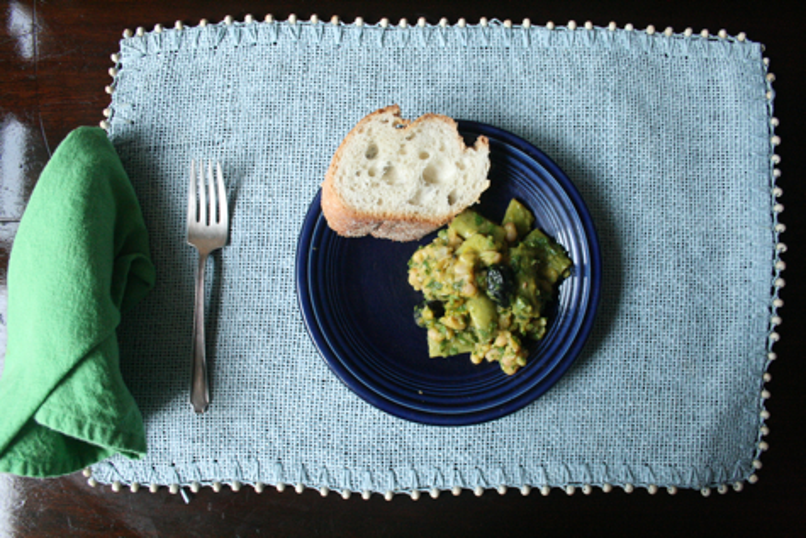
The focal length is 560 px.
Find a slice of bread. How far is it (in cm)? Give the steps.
Location: (403, 177)
Edge pixels: (323, 199), (489, 151)
Apparent span = sqrt((489 - 323)^2 + (199 - 151)^2) = 173 px
Actual span: about 11.8 cm
Depth = focal length * actual span / apparent span = 560 * 11.8 / 173 = 38.2 cm
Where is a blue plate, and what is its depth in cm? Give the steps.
Location: (384, 301)
Edge pixels: (323, 355), (594, 233)
Apparent span = sqrt((594 - 323)^2 + (355 - 233)^2) = 297 px
Actual span: about 21.2 cm
Depth = focal length * actual span / apparent span = 560 * 21.2 / 297 = 40.0 cm
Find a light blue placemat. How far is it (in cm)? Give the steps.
Location: (542, 92)
Edge pixels: (155, 240), (771, 260)
Apparent span = sqrt((771 - 155)^2 + (260 - 240)^2) = 616 px
Actual span: about 47.2 cm
Depth = focal length * actual span / apparent span = 560 * 47.2 / 616 = 42.9 cm
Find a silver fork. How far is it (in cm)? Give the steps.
Location: (204, 243)
Edge pixels: (197, 411), (209, 163)
Apparent span = sqrt((209 - 197)^2 + (411 - 163)^2) = 248 px
Actual span: about 18.5 cm
Depth = focal length * actual span / apparent span = 560 * 18.5 / 248 = 41.8 cm
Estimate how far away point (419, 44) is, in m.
0.43
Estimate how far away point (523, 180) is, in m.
0.40
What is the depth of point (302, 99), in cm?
43.0
